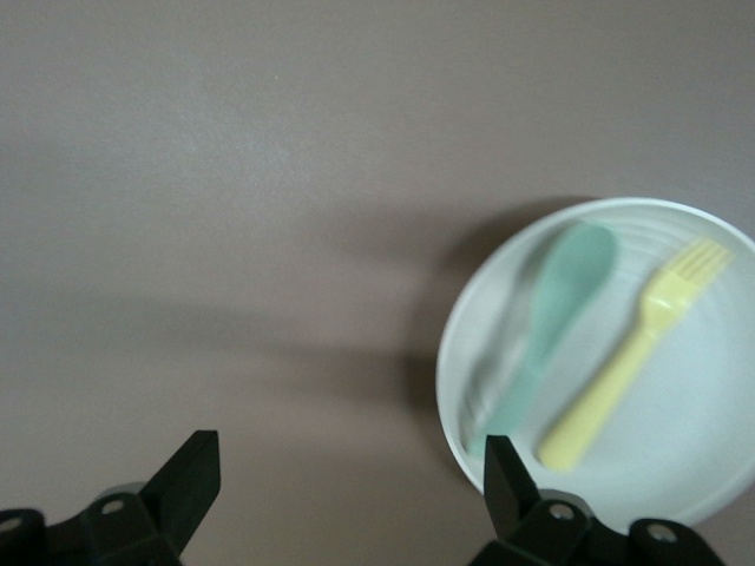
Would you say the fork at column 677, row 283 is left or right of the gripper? right
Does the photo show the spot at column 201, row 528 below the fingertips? yes
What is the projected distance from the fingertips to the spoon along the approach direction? 9.9 cm
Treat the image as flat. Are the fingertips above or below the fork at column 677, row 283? below
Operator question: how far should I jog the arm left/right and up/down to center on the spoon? right 12.3 cm, up 7.0 cm
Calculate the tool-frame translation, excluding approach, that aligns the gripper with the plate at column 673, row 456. right 19.5 cm, down 5.6 cm
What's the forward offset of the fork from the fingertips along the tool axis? 10.4 cm
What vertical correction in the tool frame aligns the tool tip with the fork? up 5.6 cm
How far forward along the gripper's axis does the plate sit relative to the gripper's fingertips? 11.9 cm
